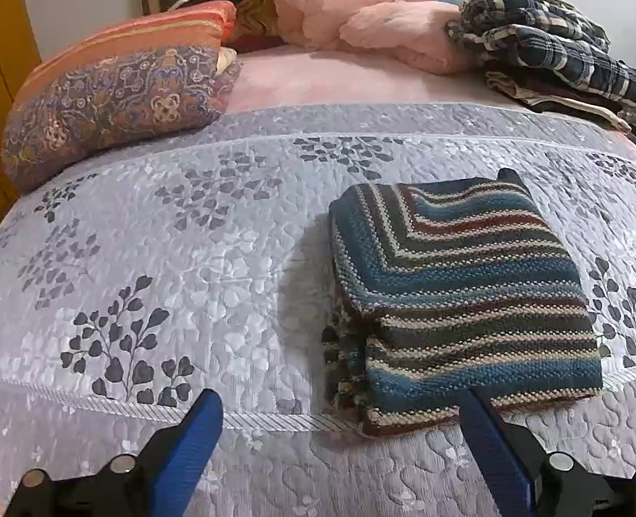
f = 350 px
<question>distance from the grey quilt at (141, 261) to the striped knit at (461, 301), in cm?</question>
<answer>39.2 centimeters.</answer>
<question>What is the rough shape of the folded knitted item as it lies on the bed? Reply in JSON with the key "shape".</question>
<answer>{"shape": "rectangular"}</answer>
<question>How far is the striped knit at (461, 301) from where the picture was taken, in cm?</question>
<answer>28.2 centimeters.</answer>
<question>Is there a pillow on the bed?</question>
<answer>Yes, there is.</answer>
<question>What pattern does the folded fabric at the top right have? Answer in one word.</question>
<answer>Plaid</answer>
